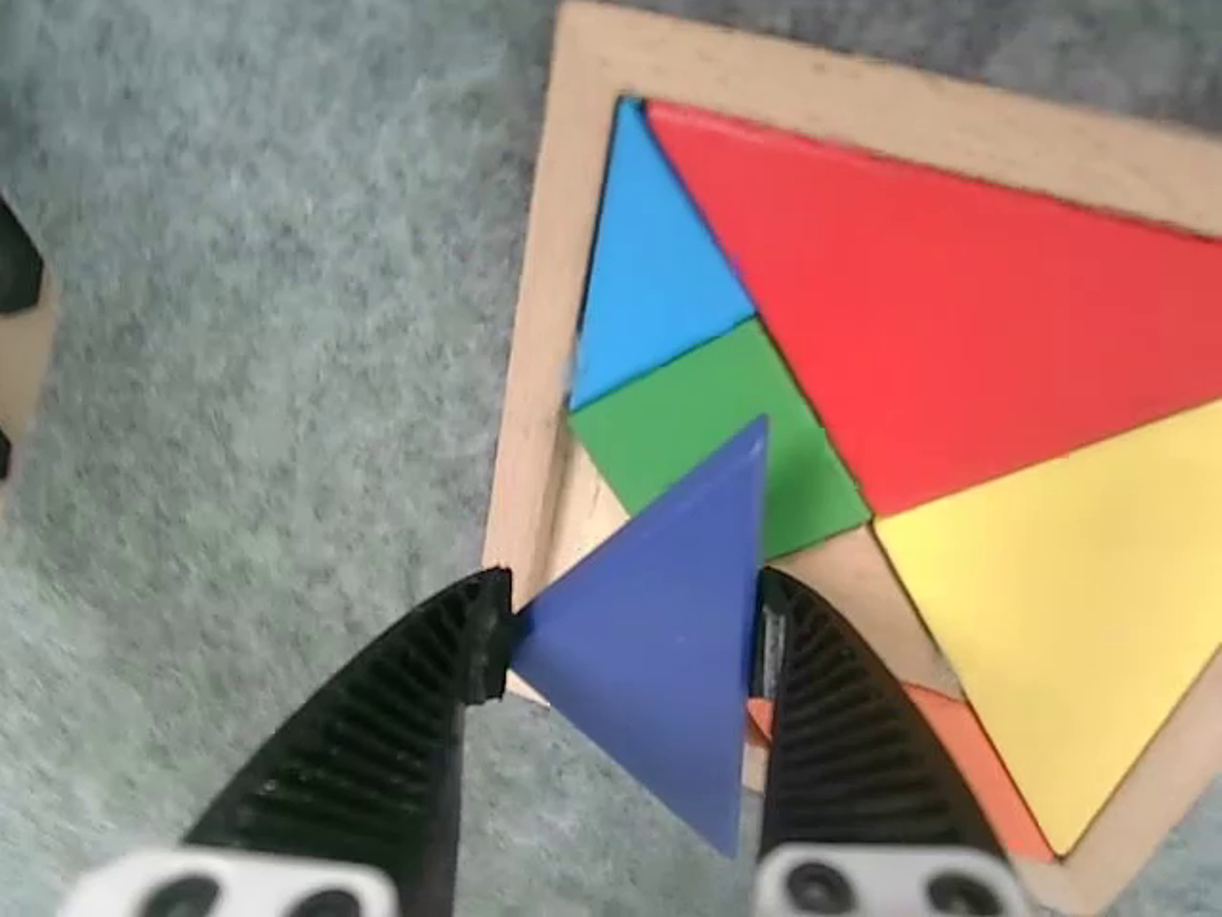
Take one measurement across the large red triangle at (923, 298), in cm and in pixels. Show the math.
Physical size: about 5.1 cm
Edges: (872, 507), (953, 177)
Apparent size = sqrt((953 - 872)^2 + (507 - 177)^2) = 340 px
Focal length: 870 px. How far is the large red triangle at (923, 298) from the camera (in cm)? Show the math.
Depth = focal length * physical size / apparent size = 870 * 5.1 / 340 = 13.1 cm
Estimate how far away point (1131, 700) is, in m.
0.142
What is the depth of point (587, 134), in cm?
12.4
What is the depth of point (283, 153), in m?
0.143
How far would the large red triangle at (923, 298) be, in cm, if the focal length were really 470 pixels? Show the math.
Depth = focal length * physical size / apparent size = 470 * 5.1 / 340 = 7.0 cm
